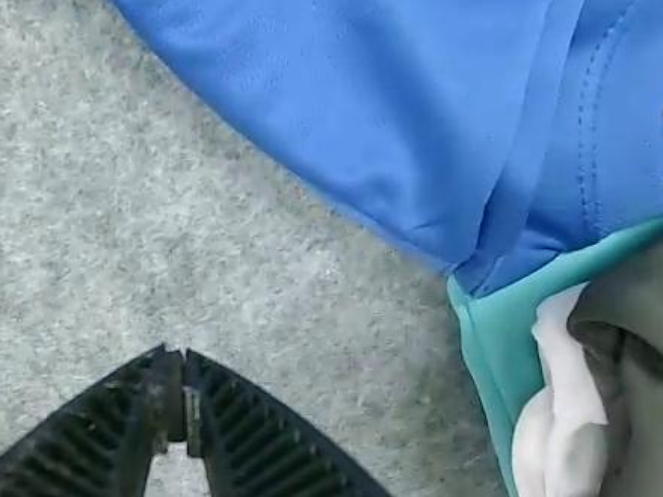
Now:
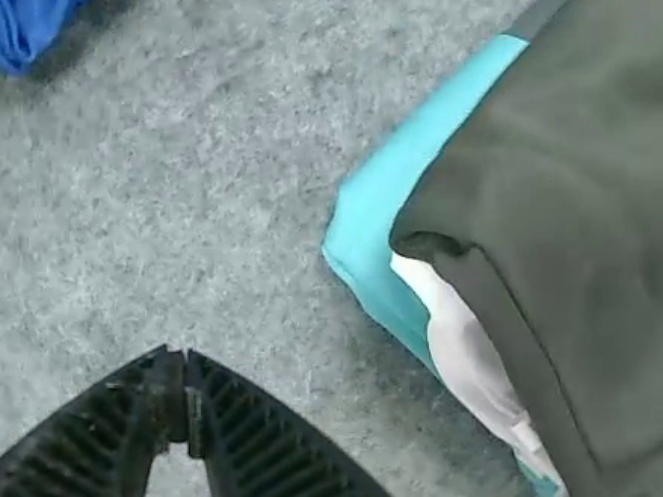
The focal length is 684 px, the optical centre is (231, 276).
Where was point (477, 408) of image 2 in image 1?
[529, 496]
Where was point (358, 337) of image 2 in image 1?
[433, 371]
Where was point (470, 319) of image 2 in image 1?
[595, 421]
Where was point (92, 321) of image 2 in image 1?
[180, 243]
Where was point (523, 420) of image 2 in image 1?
out of view
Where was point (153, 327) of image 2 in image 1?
[238, 276]
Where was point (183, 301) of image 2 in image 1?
[281, 262]
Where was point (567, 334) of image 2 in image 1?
out of view
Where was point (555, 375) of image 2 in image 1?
out of view
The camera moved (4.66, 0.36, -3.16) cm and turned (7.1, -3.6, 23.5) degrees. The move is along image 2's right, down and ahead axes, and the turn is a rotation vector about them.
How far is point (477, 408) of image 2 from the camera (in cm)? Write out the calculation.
Same point in image 1: (529, 496)
Lens distortion: small
With the camera's turn undone = (529, 496) rotated by (-7.1, 3.6, -23.5) degrees = (680, 441)
Parallax in x = 680 - 477 = 203 px
Pixels from centre = 680 - 231 = 449 px
Depth = (focal length * move right - pixels from centre * move ahead) / parallax = (684 * 4.66 - 449 * (-3.16)) / 203 = (3187.44 - (-1418.84)) / 203 = 4606.28 / 203 = 22.7 cm
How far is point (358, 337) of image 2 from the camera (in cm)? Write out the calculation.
Same point in image 1: (433, 371)
Lens distortion: small
With the camera's turn undone = (433, 371) rotated by (-7.1, 3.6, -23.5) degrees = (523, 358)
Parallax in x = 523 - 358 = 165 px
Pixels from centre = 523 - 231 = 292 px
Depth = (focal length * move right - pixels from centre * move ahead) / parallax = (684 * 4.66 - 292 * (-3.16)) / 165 = (3187.44 - (-922.72)) / 165 = 4110.16 / 165 = 24.9 cm
